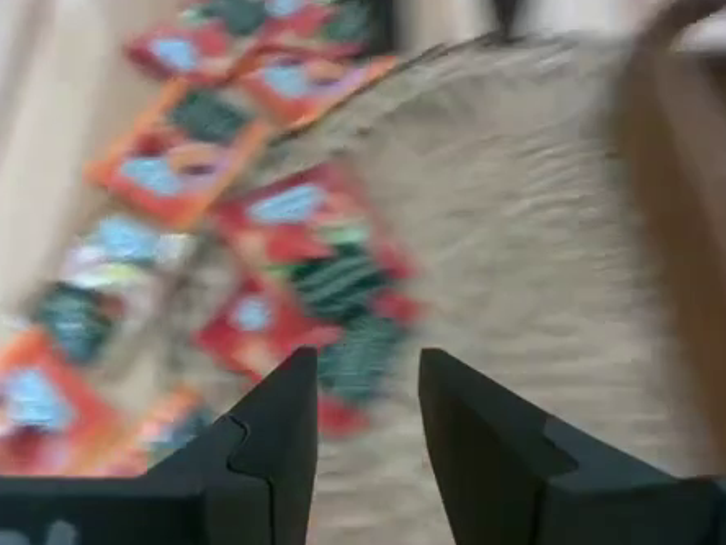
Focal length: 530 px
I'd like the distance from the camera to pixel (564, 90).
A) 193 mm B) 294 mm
B)
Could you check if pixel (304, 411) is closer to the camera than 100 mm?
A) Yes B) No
A)
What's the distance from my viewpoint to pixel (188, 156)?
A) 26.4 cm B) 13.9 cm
A)
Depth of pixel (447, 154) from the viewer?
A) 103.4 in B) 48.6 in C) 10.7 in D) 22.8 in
C)
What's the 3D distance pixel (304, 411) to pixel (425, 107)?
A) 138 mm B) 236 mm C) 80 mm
B)
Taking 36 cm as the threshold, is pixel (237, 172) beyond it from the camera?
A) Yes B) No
B)
